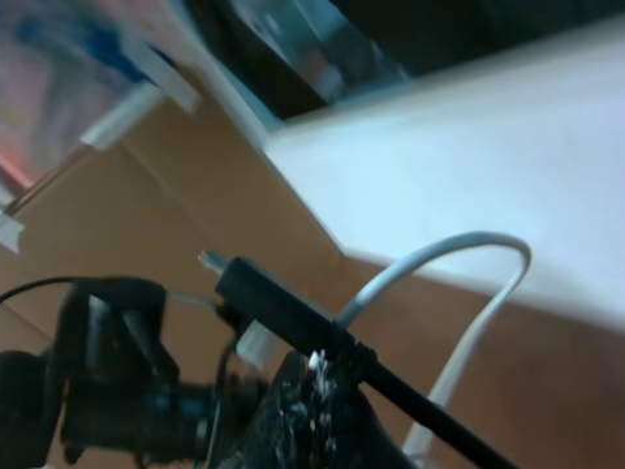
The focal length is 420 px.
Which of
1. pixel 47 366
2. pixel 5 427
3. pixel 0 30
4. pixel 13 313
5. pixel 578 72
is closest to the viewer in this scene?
pixel 5 427

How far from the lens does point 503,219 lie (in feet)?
1.96

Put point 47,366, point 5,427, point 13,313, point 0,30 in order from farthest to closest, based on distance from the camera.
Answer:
1. point 0,30
2. point 13,313
3. point 47,366
4. point 5,427

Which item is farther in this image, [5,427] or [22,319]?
[22,319]

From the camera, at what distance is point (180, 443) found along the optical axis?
0.991 ft

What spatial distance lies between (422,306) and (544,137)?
1.385ft

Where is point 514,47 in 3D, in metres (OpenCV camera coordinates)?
(0.217, -0.201, 0.455)

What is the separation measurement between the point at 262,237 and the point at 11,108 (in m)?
0.64

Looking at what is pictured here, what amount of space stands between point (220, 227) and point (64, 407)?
72.3cm

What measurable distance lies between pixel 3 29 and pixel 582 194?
3.712 feet

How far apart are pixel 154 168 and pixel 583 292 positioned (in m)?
0.85

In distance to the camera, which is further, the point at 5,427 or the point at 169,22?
the point at 169,22

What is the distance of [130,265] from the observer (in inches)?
36.23

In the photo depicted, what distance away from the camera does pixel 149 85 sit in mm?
972

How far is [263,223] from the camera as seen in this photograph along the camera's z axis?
1.05 metres

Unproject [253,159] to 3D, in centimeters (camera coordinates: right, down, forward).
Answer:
(-14.6, -18.4, 103.5)

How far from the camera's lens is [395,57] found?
622mm

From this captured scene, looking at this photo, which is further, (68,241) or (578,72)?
(68,241)

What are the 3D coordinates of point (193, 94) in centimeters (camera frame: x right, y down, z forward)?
(-28.3, -33.2, 99.3)

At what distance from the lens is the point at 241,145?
102.6 cm

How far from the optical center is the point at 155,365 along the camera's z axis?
0.31 m

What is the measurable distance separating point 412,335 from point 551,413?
0.872ft

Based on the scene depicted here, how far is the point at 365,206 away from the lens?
87.4 cm
